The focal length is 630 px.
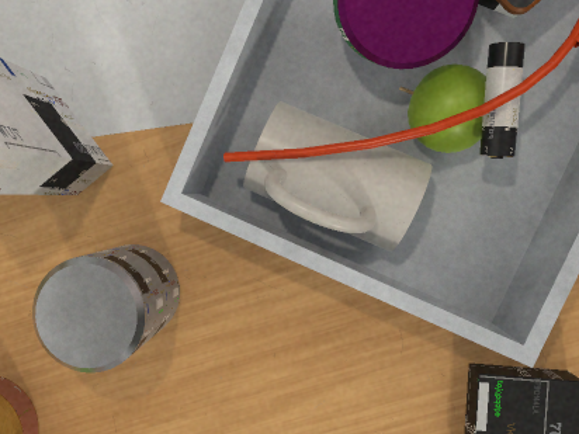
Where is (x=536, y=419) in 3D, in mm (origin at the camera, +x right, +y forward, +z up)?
(172, 452, -142)

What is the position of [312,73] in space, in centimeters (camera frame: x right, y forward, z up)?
(1.7, 47.6, 10.8)

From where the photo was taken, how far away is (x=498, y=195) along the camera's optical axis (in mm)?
474

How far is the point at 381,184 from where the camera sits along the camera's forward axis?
412 mm

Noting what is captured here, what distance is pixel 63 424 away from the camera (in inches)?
19.55

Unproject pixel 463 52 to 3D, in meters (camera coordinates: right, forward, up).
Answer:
(0.126, 0.472, 0.120)

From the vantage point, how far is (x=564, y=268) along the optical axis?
40.3cm

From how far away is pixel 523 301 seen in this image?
43.7 cm

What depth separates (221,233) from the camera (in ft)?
1.596

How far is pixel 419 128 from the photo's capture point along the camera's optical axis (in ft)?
1.280

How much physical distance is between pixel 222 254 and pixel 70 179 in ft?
0.421

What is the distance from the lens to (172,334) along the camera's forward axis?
1.610ft

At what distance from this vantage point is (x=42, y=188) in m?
0.413
